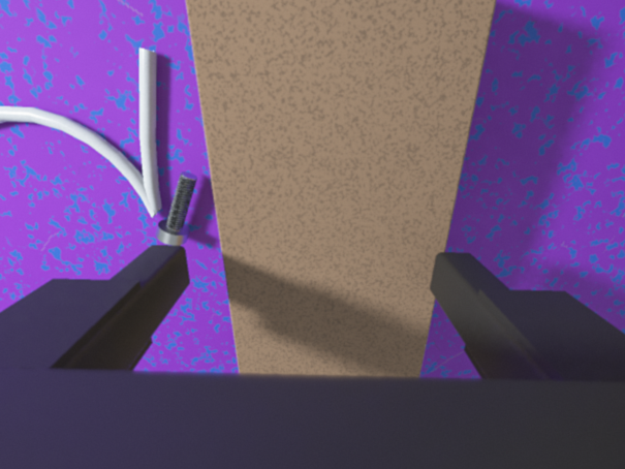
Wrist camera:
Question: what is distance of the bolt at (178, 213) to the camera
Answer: Depth: 0.150 metres.

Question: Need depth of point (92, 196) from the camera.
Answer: Roughly 0.159 metres from the viewpoint.

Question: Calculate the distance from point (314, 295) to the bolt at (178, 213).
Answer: Roughly 0.078 metres.

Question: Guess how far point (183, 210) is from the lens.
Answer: That's 0.150 metres.

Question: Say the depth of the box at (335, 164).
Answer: About 0.105 metres.

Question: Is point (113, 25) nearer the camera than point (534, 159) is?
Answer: yep

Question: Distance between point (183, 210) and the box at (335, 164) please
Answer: My estimate is 0.084 metres.

